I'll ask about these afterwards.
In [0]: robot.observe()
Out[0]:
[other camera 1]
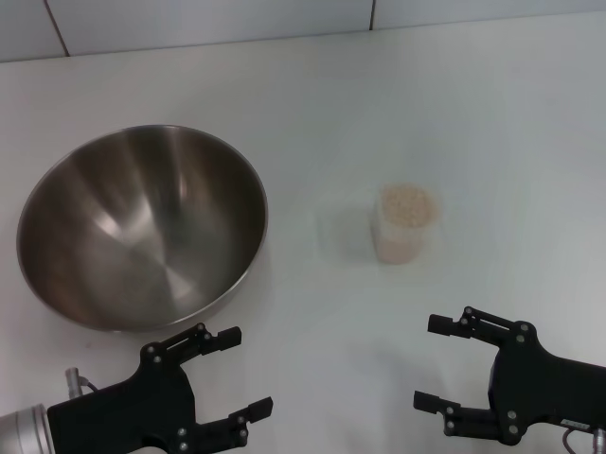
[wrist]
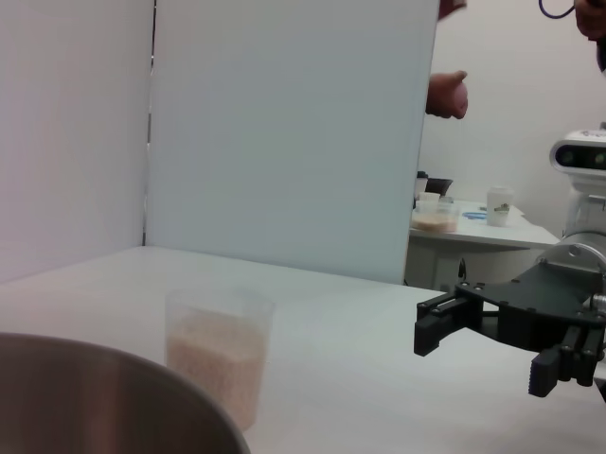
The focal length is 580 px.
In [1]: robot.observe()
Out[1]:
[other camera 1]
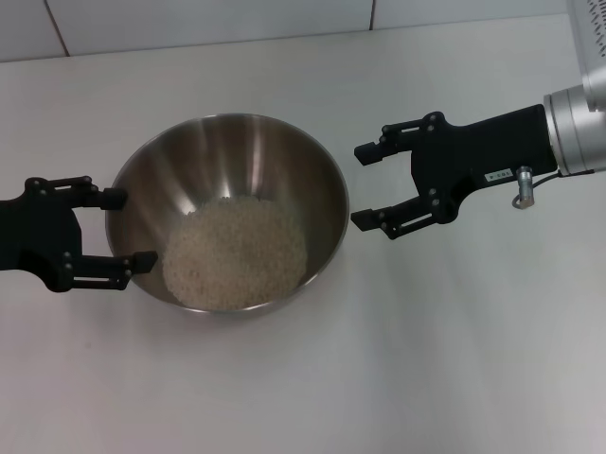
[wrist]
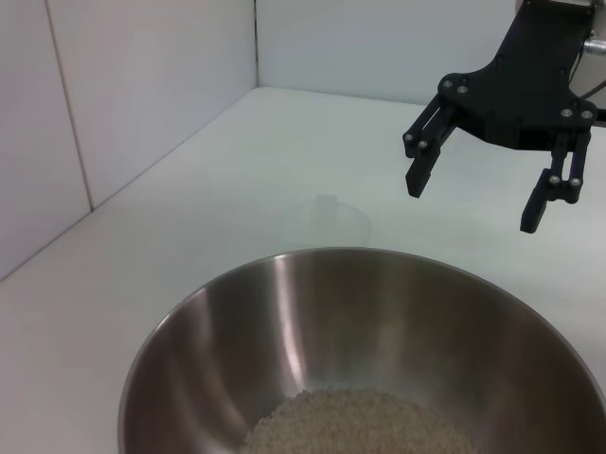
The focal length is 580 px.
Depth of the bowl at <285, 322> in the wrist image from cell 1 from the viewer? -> 36.8 centimetres
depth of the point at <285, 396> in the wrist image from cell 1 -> 36.8 centimetres
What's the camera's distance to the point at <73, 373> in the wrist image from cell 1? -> 39.8 centimetres
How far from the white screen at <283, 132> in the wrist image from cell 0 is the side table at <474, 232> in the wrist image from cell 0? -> 95.0 centimetres
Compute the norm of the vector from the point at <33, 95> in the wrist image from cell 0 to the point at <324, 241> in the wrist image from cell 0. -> 40.1 centimetres
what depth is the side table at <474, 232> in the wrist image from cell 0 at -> 158.6 centimetres
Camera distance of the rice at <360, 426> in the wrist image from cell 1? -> 35.4 centimetres
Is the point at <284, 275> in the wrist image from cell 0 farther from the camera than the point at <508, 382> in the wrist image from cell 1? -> Yes
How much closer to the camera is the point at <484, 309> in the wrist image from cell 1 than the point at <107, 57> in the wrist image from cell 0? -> 38.7 centimetres
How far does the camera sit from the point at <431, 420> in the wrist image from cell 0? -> 39.9 centimetres
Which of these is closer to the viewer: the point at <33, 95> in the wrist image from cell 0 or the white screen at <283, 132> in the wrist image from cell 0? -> The point at <33, 95> in the wrist image from cell 0
